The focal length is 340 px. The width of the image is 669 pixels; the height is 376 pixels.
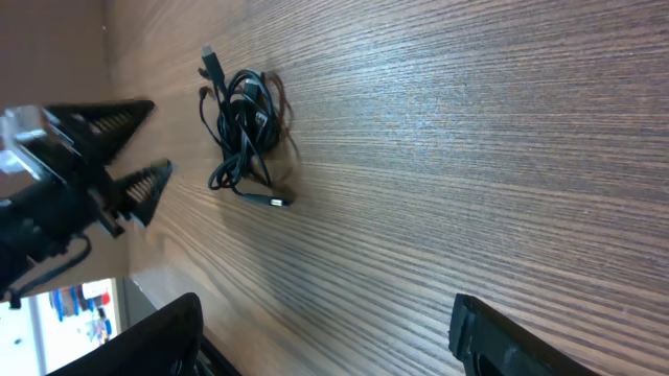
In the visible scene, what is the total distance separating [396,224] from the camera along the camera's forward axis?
0.703 ft

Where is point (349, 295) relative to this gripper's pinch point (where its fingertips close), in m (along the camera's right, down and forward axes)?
(0.014, 0.046, 0.158)

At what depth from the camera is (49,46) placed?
710 mm

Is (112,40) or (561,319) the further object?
(112,40)

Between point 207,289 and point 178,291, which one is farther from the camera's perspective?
point 178,291

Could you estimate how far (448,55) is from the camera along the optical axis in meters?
0.177

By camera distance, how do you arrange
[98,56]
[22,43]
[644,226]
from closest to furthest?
[644,226]
[22,43]
[98,56]

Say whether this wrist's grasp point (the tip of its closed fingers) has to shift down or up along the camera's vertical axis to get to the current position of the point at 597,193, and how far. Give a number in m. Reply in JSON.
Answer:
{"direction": "up", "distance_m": 0.032}

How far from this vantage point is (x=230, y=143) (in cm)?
34.6

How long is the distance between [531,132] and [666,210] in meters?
0.055

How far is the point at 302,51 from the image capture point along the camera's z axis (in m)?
0.263

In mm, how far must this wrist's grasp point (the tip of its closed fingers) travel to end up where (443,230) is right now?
115

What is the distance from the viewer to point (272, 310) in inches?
13.43

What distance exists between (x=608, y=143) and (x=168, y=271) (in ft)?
2.078

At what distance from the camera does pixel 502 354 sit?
2.77 inches

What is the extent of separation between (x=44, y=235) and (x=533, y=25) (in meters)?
0.357

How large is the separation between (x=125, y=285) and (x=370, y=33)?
2.110 m

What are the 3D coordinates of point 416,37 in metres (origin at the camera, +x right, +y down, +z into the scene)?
(0.048, -0.084, 0.190)

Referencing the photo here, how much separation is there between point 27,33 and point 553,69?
3.068 ft

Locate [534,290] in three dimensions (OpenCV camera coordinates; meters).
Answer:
(0.096, 0.049, 0.158)

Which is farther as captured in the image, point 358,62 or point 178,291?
point 178,291

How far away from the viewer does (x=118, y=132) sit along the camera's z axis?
279 millimetres

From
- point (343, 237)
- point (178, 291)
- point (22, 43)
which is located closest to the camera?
point (343, 237)

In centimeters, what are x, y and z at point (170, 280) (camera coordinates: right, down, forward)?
(-28.2, 16.4, 59.3)

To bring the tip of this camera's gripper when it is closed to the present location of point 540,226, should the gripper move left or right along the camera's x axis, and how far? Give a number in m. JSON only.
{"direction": "right", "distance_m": 0.096}

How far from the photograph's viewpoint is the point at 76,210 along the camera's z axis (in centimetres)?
28.1

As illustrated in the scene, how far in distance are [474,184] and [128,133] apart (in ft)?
0.899
